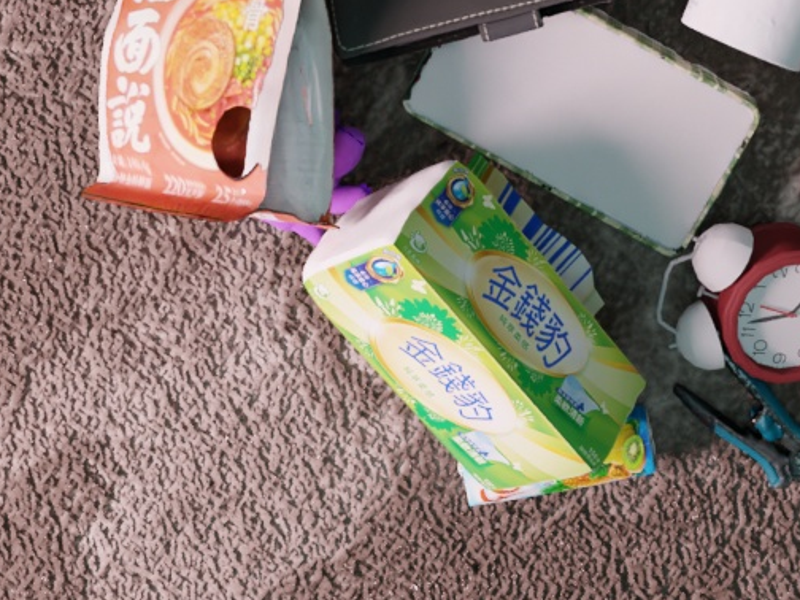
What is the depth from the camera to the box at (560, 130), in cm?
91.6
